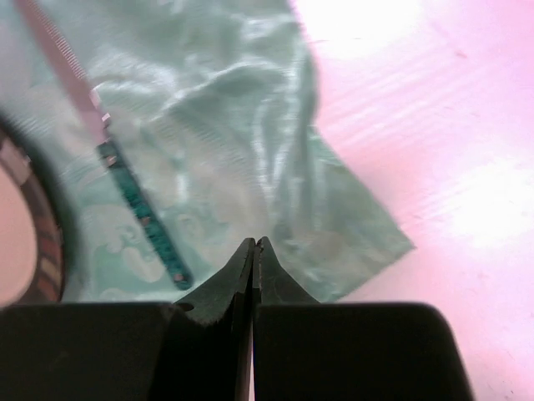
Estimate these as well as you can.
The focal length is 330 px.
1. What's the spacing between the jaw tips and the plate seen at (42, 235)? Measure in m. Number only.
0.177
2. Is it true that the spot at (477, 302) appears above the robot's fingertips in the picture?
No
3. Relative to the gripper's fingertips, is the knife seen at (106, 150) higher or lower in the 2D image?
Higher
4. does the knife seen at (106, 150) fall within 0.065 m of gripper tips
No
